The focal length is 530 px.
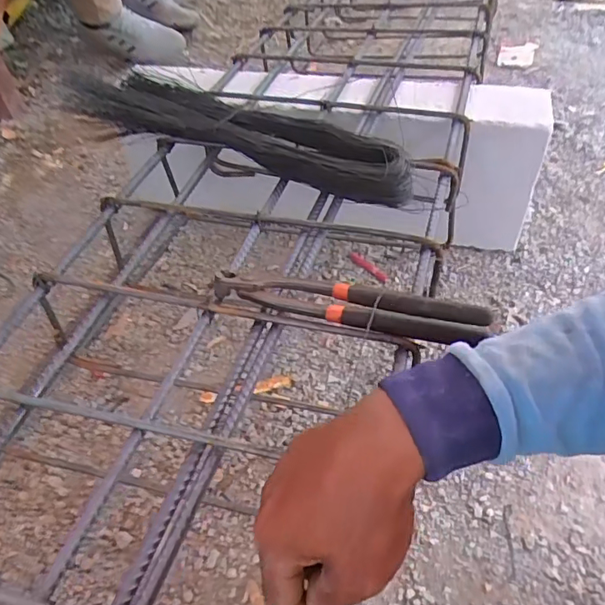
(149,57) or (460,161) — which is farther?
(149,57)

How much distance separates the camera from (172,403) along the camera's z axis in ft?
2.04

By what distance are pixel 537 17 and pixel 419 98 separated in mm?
925

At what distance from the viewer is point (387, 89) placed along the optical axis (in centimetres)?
68.6

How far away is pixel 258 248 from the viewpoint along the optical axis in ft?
2.67

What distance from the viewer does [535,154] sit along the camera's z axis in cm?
66.3

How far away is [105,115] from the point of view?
65.5cm

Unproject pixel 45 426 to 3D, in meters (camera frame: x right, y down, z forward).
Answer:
(-0.299, 0.144, 0.616)

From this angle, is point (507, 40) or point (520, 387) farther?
point (507, 40)

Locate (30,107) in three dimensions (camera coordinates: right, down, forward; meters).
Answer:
(-0.610, -0.438, 1.187)

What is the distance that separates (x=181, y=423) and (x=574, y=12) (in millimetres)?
1435

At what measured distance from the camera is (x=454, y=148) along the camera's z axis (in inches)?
24.90

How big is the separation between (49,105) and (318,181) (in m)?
0.96

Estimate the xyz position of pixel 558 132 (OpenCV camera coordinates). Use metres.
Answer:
(0.464, -0.308, 0.958)

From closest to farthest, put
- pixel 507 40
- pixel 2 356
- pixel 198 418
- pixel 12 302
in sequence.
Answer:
1. pixel 198 418
2. pixel 2 356
3. pixel 12 302
4. pixel 507 40

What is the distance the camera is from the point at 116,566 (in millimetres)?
498

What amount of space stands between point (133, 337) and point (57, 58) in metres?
1.02

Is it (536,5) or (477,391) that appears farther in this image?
(536,5)

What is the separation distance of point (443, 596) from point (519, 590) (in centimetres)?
6.5

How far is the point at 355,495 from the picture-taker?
0.25 metres

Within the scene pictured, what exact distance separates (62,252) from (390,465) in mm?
743

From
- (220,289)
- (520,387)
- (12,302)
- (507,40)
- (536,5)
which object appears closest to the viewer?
(520,387)

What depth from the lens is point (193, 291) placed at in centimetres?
75.7
